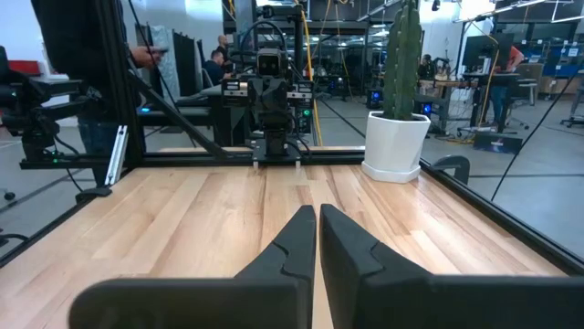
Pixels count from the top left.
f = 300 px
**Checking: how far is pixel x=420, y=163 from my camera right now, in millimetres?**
approx. 755 millimetres

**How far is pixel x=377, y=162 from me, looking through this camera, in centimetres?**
approx. 66.2 centimetres

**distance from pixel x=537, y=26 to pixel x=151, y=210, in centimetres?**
approx. 688.5 centimetres

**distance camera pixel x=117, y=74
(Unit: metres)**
approx. 0.675 metres

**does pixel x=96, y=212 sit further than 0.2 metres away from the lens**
yes

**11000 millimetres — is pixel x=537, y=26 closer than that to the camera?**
yes

